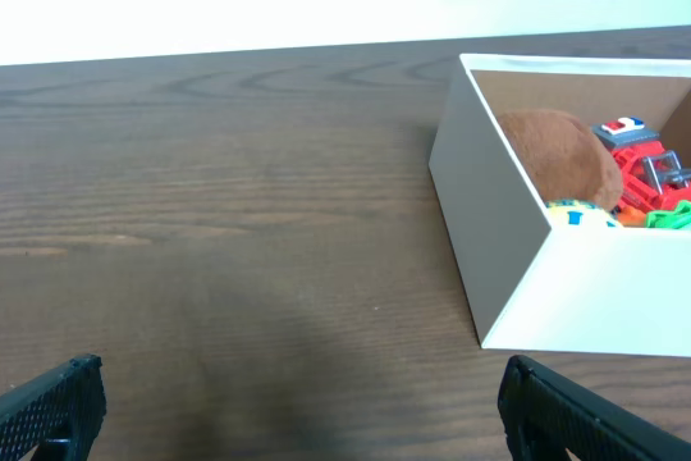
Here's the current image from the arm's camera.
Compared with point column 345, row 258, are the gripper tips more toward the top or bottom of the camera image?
Bottom
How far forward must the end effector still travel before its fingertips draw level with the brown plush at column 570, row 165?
171 millimetres
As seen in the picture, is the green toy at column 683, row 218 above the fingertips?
Yes
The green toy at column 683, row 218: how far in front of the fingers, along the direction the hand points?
129 millimetres
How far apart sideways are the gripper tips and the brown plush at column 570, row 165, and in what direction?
166 millimetres to the right
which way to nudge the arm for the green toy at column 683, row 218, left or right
Right
